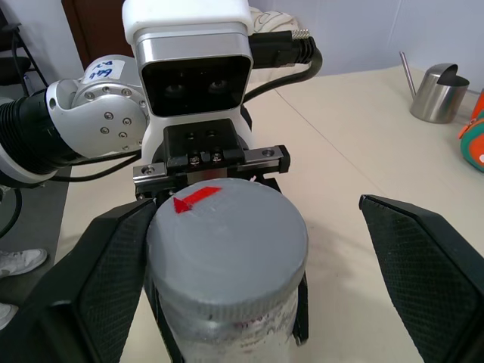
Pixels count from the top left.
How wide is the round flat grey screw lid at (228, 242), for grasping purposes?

Approximately 4.6cm

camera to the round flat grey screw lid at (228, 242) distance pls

Approximately 8.7cm

